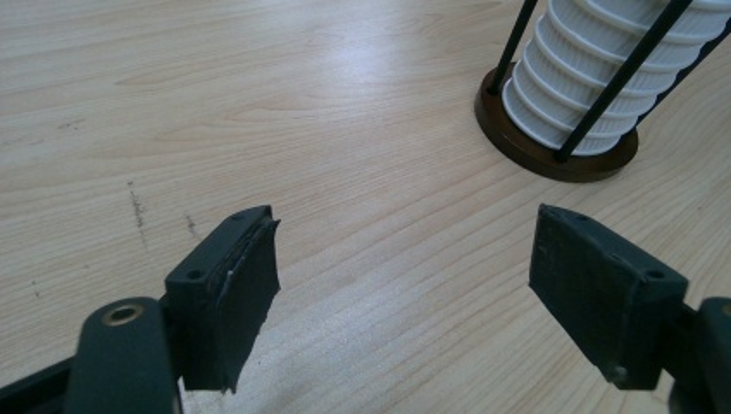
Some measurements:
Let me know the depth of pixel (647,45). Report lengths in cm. ~15.9cm.
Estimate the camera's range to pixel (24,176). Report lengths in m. ~0.183m.
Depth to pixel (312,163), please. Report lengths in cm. ~21.1cm.
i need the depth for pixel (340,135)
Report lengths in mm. ~226mm.
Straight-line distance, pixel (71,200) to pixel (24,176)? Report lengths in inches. ~1.1in.
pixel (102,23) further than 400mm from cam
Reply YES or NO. NO.
